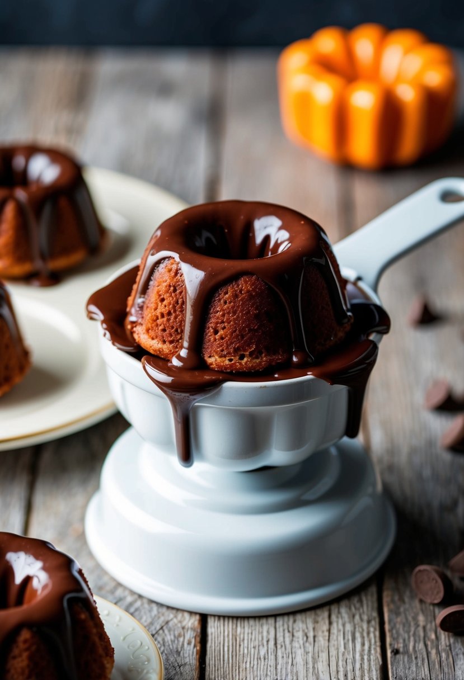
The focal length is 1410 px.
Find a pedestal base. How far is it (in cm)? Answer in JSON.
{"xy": [238, 529], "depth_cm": 48.6}
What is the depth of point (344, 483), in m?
0.509
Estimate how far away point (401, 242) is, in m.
0.537
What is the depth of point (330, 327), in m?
0.473
